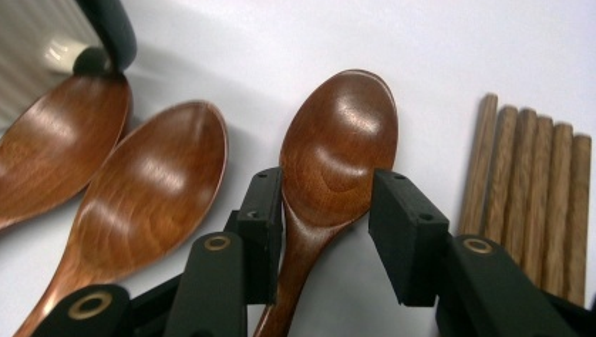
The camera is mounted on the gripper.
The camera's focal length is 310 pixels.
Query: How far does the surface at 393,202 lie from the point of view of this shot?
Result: 7.7 centimetres
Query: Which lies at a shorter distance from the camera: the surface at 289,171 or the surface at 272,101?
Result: the surface at 289,171
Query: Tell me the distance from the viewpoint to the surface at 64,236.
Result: 11.1 centimetres
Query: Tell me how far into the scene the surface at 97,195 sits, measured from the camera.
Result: 10.8 centimetres
